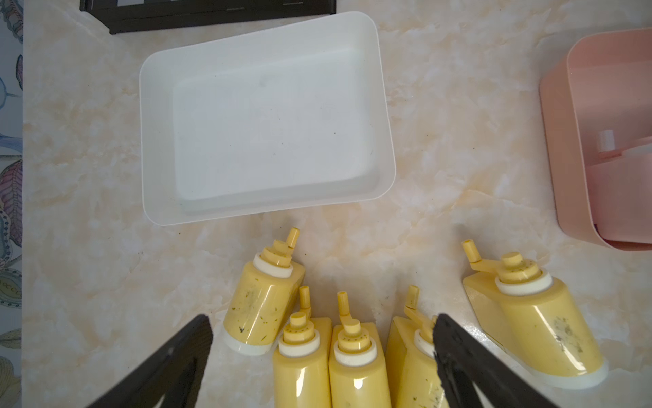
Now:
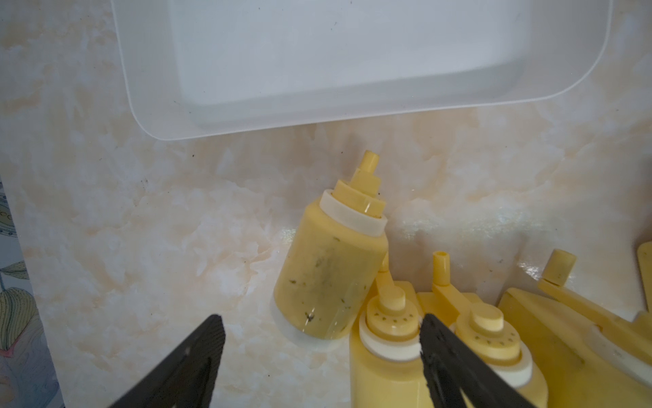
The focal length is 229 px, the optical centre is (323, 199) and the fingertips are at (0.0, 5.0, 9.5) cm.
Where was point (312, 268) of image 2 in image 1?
[243, 298]
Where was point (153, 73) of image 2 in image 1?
[160, 183]
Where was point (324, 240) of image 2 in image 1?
[250, 280]
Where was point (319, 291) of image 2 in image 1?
[247, 312]
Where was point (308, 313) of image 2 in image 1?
[241, 327]
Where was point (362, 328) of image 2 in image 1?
[280, 342]
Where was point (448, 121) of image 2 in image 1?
[343, 207]
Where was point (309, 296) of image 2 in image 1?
[242, 316]
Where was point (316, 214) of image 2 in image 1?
[248, 266]
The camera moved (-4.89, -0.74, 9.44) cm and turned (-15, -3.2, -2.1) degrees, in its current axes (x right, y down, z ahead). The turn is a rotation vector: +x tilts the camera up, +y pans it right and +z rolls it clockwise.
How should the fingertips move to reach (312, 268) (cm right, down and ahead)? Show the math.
Same point in image 1: (243, 298)
Lens distortion: small
Without the rotation = (243, 298) rotated by (15, 3.2, 2.1) degrees = (260, 229)
Shift in x = 260 - 312 = -52 px
Pixels from centre = 260 - 323 = -63 px
Depth = (focal length * move right - pixels from centre * move ahead) / shift = (229 * (-4.89) - (-63) * 9.44) / (-52) = (-1119.81 - (-594.72)) / (-52) = -525.09 / (-52) = 10.1 cm
Right of the camera = (x - centre x) * depth / focal length = (312 - 323) * 10.1 / 229 = -0.5 cm
Down from the camera = (y - centre y) * depth / focal length = (268 - 199) * 10.1 / 229 = 3.0 cm
Offset = (right, down, depth) - fingertips = (-0.5, 3.0, 10.1) - (0.0, 5.0, 9.5) = (-0.5, -2.0, 0.6) cm
Between the fingers? maybe
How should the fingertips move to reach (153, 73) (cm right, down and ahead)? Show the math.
Same point in image 1: (160, 183)
Lens distortion: small, but non-square pixels can throw off triangulation
Depth ≈ 16.6 cm
Right of the camera ≈ -12.3 cm
Down from the camera ≈ -8.5 cm
Offset = (right, down, depth) - fingertips = (-12.3, -8.5, 16.6) - (0.0, 5.0, 9.5) = (-12.3, -13.5, 7.1) cm
Between the fingers? no
